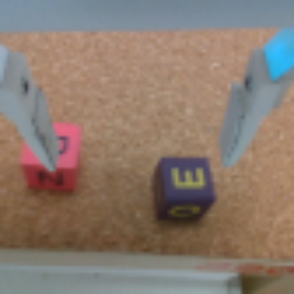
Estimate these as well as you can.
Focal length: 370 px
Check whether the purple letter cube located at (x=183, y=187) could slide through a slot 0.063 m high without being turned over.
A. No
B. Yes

B.

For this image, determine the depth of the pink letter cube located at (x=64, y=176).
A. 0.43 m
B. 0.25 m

B.

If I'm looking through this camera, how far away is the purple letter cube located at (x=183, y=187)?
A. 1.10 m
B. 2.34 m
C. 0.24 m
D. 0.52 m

C.

